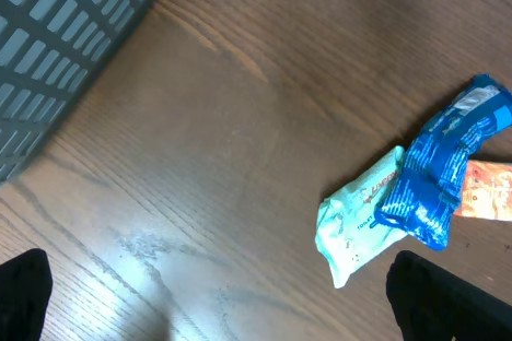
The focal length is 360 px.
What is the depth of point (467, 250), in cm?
35.1
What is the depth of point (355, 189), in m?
0.334
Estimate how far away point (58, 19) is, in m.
0.236
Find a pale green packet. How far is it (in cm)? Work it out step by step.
Pixel: (351, 238)
Edge pixels: (344, 187), (390, 244)
Apparent size = sqrt((390 - 344)^2 + (244 - 187)^2) = 73 px
Actual size: about 6.5 cm
Depth = focal length * actual size / apparent size = 360 * 6.5 / 73 = 32.1 cm
